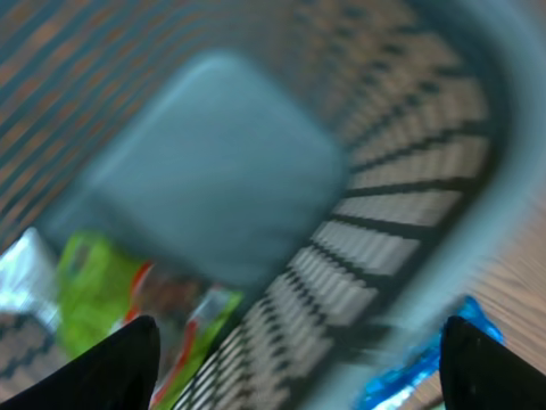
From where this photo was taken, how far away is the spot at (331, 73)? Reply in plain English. Roughly 12.2in from the viewpoint.
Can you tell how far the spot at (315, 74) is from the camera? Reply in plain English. 13.1in or so.
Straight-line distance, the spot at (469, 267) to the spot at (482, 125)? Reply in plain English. 3.3in or so.
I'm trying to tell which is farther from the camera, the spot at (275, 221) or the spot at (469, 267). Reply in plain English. The spot at (275, 221), I'd say.
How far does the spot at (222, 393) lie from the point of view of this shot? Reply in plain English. That's 10.7in.
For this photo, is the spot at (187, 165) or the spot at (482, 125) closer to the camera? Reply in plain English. Going with the spot at (482, 125).
